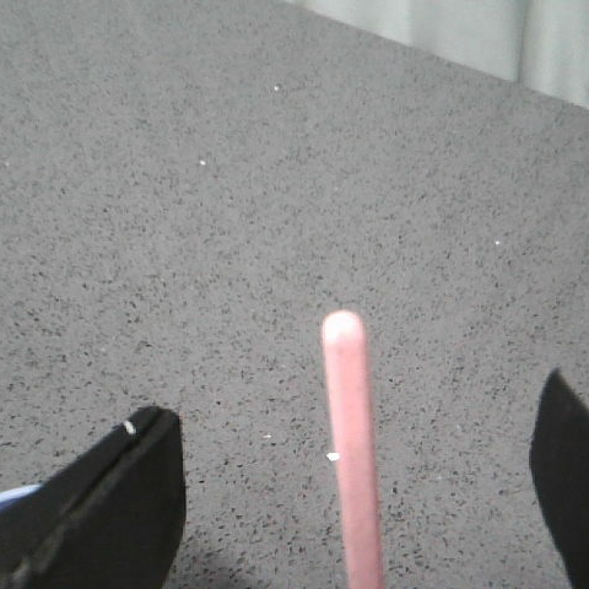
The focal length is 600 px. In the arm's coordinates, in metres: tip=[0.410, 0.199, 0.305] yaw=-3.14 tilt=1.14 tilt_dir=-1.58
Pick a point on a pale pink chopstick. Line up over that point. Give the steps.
Pale pink chopstick: pixel (344, 340)
Where the gripper would land: (357, 446)
Error right in the image ≈ -0.003 m
Error up in the image ≈ 0.004 m
Image right, in the arm's axes = (cos(yaw), sin(yaw)) = (cos(-3.14), sin(-3.14)) = (-1.000, -0.002)
Image up, in the arm's axes = (-sin(yaw), cos(yaw)) = (0.002, -1.000)
Move = error right * image right + error up * image up = -0.003 * (-1.000, -0.002) + 0.004 * (0.002, -1.000) = (0.003, -0.004) m
Goal = tip + move = (0.410, 0.199) + (0.003, -0.004) = (0.413, 0.195) m
Distance to move = sqrt(0.003^2 + (-0.004)^2) = 0.005 m
Lined up before moving (within 0.02 m)? 0.005 < 0.02, so yes
